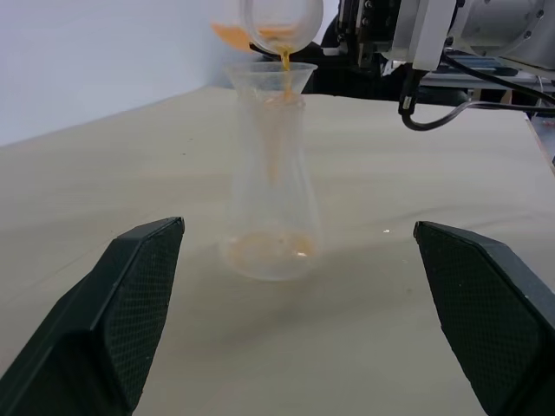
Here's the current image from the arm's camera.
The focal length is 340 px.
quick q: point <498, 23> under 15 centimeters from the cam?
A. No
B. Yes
A
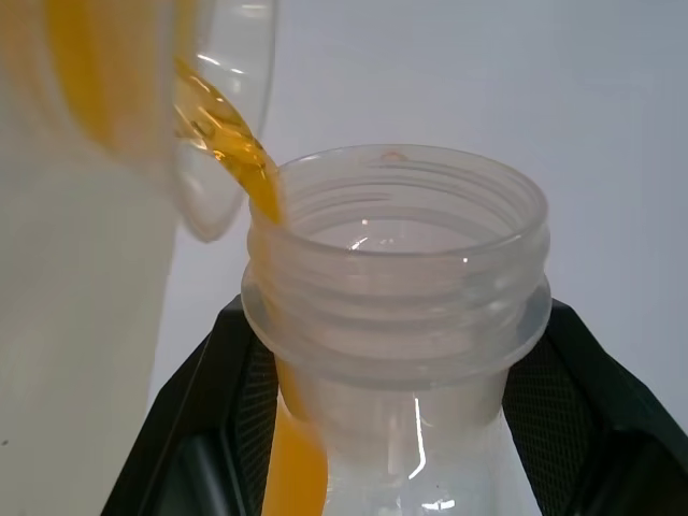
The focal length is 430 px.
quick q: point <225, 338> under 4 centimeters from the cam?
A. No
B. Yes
A
